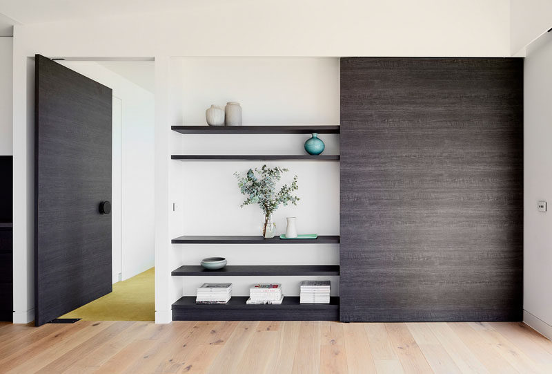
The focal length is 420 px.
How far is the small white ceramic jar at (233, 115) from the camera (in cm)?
358.6
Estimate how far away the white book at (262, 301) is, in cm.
353.9
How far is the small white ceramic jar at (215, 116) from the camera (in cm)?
356.6
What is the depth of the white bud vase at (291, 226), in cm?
358.0
